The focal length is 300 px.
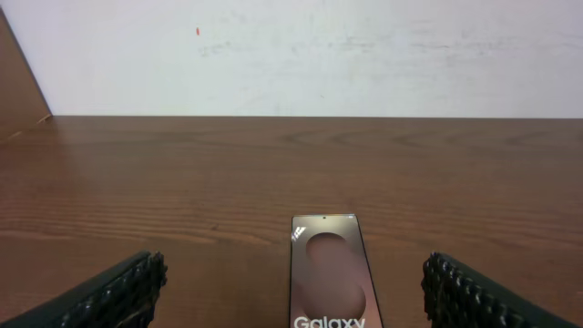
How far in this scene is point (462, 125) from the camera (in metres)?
0.58

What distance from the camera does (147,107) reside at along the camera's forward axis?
61.6 cm

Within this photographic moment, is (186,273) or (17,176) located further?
(17,176)

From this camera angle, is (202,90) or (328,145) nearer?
(328,145)

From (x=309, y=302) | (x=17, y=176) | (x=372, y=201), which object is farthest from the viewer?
(x=17, y=176)

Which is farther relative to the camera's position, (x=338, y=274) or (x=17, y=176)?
(x=17, y=176)

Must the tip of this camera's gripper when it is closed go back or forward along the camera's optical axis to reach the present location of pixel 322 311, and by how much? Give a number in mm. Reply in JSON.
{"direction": "forward", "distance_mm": 160}

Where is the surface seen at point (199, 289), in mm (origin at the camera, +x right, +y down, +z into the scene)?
(-88, 117, 275)

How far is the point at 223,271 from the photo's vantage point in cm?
29.2

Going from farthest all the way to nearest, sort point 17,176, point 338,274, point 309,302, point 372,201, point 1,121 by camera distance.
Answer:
point 1,121, point 17,176, point 372,201, point 338,274, point 309,302

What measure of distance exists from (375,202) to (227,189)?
19.8 centimetres

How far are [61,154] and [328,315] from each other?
0.50 meters

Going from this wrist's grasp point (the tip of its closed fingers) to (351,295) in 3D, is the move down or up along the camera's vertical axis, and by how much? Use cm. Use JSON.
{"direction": "down", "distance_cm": 8.5}

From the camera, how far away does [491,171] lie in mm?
435

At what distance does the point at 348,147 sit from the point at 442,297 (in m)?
0.43

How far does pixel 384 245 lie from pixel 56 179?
1.511ft

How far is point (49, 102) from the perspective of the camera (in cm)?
61.3

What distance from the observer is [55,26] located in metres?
0.54

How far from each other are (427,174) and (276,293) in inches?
11.30

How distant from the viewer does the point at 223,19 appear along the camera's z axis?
527mm

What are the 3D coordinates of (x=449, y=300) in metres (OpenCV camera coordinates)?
(0.044, 0.038, 0.083)

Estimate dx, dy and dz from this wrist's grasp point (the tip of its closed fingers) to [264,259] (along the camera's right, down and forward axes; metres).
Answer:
(-0.029, 0.064, 0.209)

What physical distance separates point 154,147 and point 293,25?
0.33 m

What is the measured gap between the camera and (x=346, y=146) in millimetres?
509

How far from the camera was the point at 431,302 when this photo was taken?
0.09 metres

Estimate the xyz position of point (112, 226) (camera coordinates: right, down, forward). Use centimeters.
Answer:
(-21.2, 7.3, 34.4)

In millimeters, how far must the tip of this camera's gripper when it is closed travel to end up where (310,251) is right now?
222
